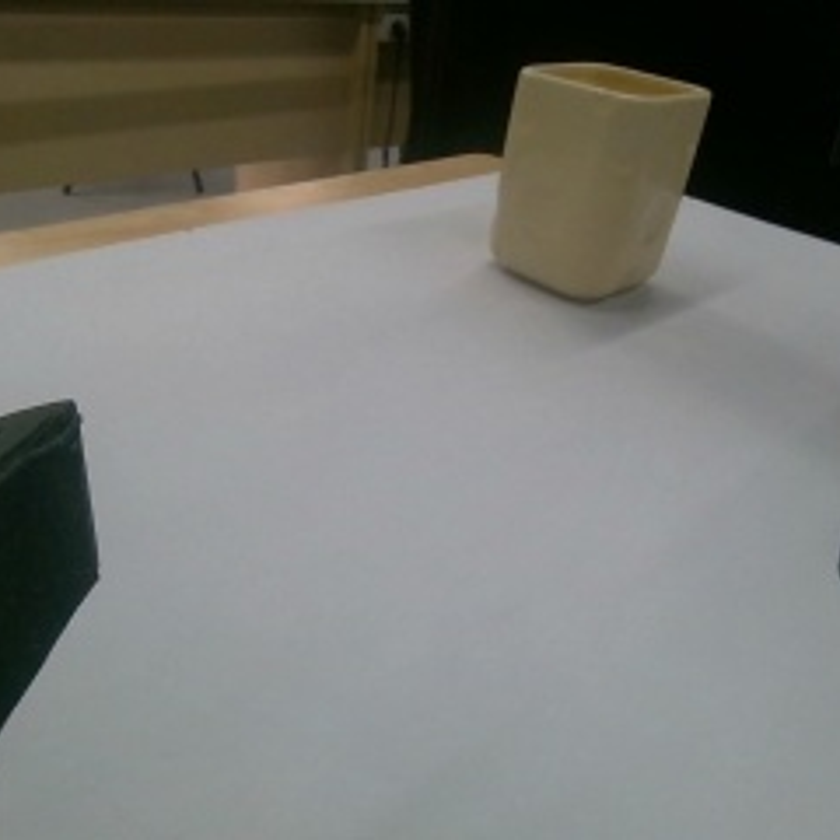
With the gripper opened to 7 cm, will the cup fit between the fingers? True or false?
false
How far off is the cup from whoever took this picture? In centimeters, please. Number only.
37.1
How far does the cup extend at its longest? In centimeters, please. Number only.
13.9
